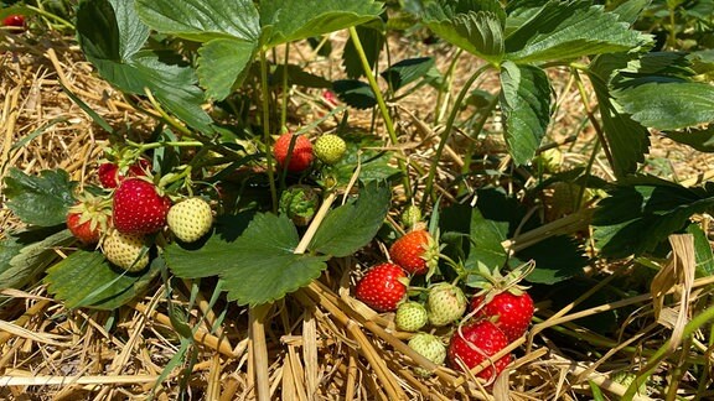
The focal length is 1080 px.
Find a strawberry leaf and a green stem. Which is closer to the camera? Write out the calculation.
Strawberry leaf: pixel (249, 258), depth ≈ 56.9 cm
Green stem: pixel (381, 107), depth ≈ 63.5 cm
Compare the depths: 56.9 < 63.5
Closer to the camera: strawberry leaf
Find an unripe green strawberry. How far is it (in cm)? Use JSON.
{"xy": [125, 250], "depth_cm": 58.3}
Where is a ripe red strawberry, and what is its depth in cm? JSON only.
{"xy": [479, 348], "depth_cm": 56.0}
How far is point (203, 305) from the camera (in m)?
0.593
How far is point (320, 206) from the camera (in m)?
0.630
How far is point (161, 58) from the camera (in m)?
0.634
